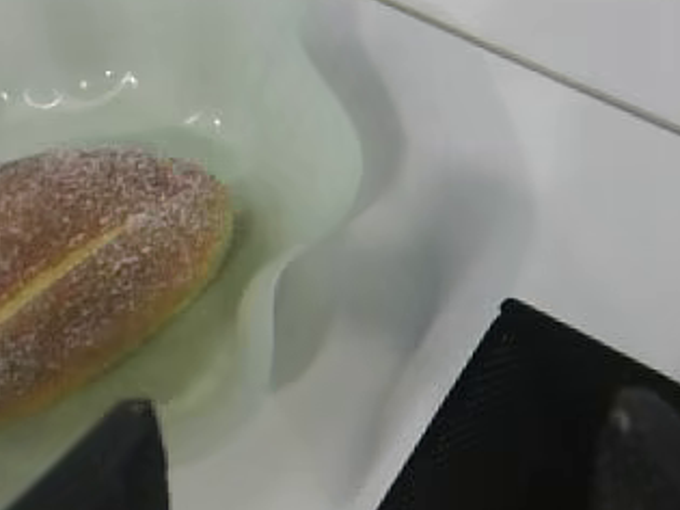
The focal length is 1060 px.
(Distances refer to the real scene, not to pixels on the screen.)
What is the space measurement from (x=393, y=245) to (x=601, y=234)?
0.063 meters

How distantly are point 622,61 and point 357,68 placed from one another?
0.089 metres

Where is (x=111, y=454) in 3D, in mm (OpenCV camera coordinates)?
(-22, 19, 104)

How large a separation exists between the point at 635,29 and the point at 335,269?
0.410ft

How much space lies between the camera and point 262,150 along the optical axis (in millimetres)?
336

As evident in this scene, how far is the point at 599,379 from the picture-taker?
18.9cm

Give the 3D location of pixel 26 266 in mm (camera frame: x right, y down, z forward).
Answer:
(-83, 3, 286)

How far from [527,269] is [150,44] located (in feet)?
0.491

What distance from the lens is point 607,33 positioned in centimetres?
34.1

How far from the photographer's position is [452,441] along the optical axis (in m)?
0.190

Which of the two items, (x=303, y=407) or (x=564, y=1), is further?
(x=564, y=1)

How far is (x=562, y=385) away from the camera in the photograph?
190 millimetres

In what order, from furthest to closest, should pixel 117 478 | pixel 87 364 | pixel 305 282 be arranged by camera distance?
pixel 305 282
pixel 87 364
pixel 117 478

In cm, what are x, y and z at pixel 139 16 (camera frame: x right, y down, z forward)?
(-6.8, -8.0, 35.7)

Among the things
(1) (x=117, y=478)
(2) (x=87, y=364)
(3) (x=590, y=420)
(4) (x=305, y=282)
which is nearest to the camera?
(1) (x=117, y=478)

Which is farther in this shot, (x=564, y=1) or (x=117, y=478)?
(x=564, y=1)

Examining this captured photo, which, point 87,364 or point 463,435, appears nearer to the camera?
point 463,435

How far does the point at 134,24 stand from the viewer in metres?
0.360

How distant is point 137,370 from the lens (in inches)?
12.94

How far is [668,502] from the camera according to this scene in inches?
3.68

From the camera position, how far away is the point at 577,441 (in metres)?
0.187

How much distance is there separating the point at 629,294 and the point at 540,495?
0.132 m

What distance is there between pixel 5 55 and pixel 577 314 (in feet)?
0.705
